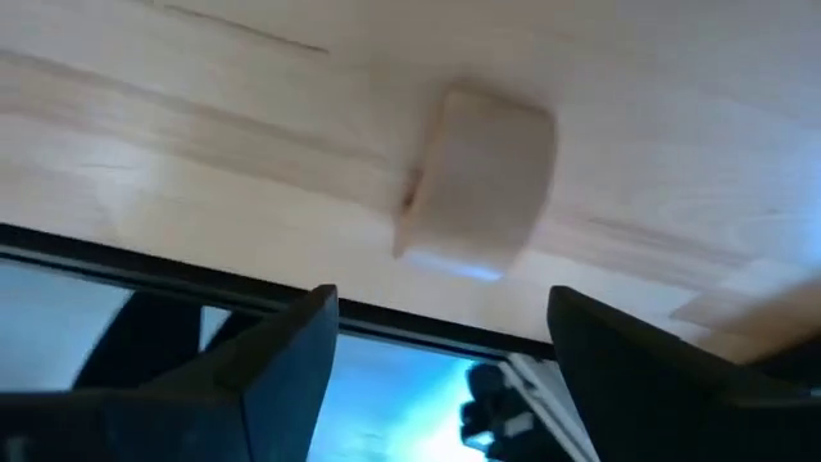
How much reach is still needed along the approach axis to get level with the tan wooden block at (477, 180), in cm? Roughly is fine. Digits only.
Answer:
2
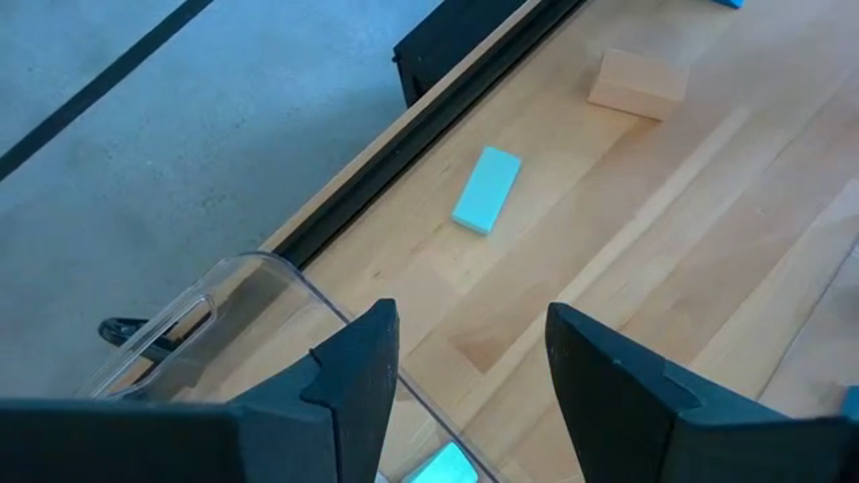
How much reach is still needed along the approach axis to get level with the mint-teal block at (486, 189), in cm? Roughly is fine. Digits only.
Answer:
22
